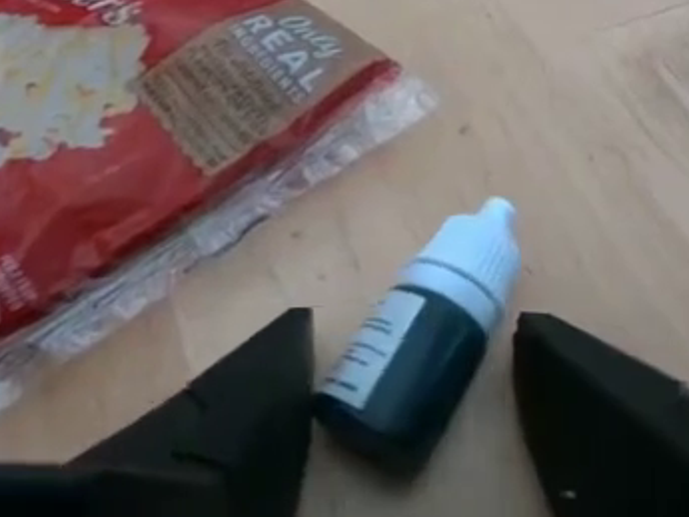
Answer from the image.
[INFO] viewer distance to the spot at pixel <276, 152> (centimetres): 12.2
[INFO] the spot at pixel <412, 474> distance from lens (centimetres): 10.4
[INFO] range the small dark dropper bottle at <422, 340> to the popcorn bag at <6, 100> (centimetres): 9.2
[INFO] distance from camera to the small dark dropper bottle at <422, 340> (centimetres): 10.0
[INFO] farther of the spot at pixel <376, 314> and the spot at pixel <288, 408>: spot at pixel <376, 314>
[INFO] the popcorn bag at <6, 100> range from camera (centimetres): 12.4
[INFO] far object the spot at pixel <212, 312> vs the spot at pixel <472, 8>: spot at pixel <472, 8>
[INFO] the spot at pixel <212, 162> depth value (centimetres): 12.0
